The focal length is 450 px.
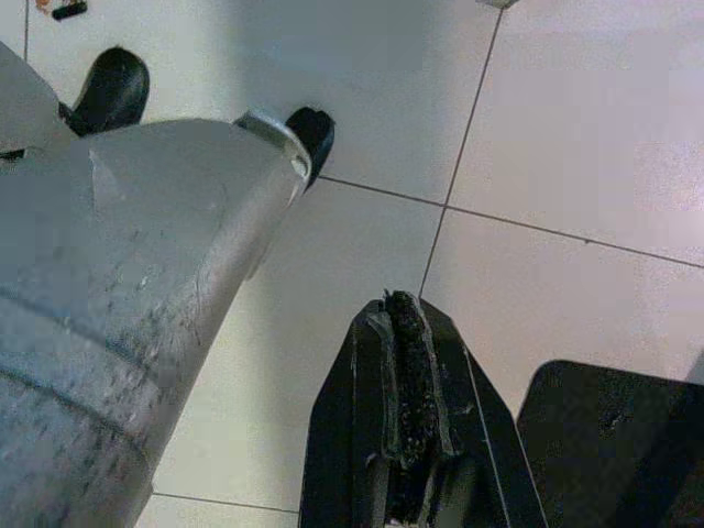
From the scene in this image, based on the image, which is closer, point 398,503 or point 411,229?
point 398,503

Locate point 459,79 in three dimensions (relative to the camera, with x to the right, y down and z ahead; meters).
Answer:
(0.146, -0.244, 0.607)

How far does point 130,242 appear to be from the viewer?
4.18 inches

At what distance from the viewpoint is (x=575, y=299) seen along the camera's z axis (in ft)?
2.27

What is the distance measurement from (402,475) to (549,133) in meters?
0.66

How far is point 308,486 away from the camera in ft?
0.21

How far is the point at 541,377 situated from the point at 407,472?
70.9 cm

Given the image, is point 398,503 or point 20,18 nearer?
point 398,503

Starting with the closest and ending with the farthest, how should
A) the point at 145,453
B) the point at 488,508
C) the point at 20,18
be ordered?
1. the point at 488,508
2. the point at 145,453
3. the point at 20,18

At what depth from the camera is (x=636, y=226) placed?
0.68m

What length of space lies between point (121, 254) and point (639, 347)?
81.1 centimetres

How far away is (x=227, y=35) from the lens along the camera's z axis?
0.57 m

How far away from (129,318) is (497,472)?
3.03 inches

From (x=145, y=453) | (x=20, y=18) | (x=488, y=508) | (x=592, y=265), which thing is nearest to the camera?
(x=488, y=508)

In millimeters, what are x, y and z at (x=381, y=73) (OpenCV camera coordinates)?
(39, -249, 599)

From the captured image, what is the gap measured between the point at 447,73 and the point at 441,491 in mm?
619

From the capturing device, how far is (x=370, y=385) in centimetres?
7.6

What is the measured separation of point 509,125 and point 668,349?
1.483 ft

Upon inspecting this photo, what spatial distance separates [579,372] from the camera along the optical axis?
703 mm

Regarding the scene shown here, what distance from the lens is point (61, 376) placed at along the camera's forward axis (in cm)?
8.0

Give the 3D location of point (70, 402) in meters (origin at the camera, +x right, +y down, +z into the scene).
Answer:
(-0.051, 0.026, 0.080)

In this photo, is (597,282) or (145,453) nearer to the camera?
(145,453)

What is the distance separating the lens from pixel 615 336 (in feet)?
2.32
